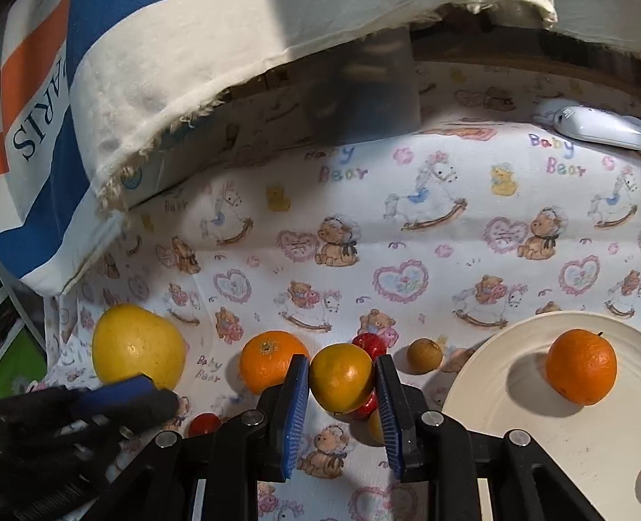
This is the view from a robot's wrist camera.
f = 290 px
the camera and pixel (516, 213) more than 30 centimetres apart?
no
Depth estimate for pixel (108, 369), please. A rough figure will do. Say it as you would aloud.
sixteen centimetres
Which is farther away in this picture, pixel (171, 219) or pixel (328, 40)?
pixel (171, 219)
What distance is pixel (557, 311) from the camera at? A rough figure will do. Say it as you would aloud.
fifteen centimetres
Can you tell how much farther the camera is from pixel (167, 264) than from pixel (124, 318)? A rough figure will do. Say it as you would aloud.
six centimetres
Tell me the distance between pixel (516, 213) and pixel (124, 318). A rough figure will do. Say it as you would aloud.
twenty-seven centimetres
